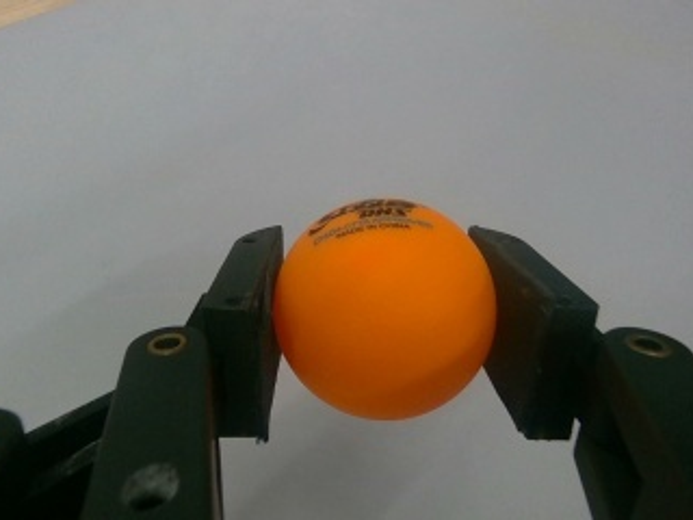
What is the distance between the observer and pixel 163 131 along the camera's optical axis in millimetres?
191

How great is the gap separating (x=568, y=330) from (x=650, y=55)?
269mm

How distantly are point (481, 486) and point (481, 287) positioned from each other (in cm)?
8.9

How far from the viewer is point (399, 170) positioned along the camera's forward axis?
20.1cm

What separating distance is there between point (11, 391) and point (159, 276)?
55 millimetres

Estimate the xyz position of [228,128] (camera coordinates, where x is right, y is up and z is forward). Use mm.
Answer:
(-50, 56, 197)

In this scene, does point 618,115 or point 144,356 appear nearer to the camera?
point 144,356

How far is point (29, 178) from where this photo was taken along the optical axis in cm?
17.1

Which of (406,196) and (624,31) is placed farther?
(624,31)

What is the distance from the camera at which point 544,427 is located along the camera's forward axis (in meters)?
0.08

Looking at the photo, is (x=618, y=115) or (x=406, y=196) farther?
(x=618, y=115)

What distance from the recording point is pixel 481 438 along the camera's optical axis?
15.2 cm

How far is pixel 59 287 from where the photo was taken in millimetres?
154

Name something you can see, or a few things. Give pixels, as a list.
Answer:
- held orange ball [386, 310]

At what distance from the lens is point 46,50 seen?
0.20 metres

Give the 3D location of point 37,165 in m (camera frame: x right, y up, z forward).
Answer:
(-0.118, 0.036, 0.174)

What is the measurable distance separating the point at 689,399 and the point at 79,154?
0.653ft

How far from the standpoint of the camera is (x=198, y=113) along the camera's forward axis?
199 millimetres
